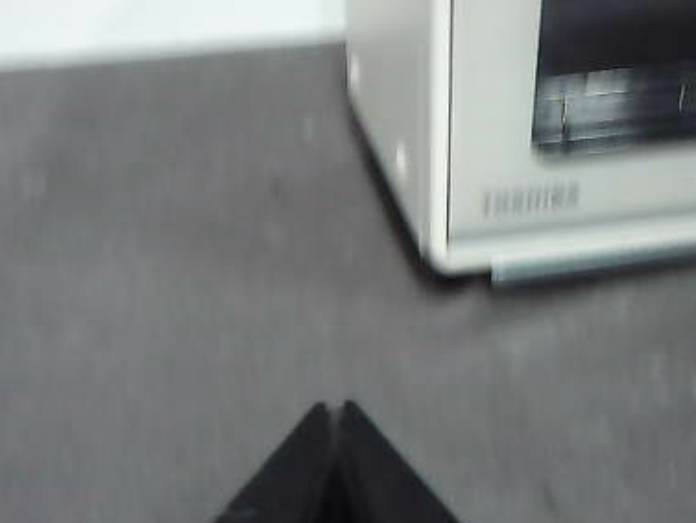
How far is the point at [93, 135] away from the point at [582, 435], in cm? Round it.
38 cm

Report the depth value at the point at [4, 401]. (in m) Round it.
0.33 m

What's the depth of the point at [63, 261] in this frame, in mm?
418 mm

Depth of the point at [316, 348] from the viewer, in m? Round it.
0.35 m

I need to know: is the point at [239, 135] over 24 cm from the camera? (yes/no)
Yes

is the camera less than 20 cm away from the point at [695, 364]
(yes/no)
No

